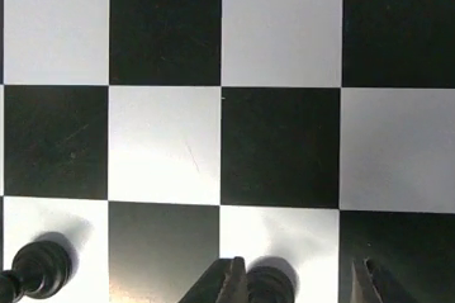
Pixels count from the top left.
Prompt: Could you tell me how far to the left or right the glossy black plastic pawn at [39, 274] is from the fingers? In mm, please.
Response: left by 68 mm

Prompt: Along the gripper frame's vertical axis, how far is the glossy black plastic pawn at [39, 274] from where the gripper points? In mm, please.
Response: down by 23 mm

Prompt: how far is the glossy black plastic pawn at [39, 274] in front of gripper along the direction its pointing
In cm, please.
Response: 2.6 cm

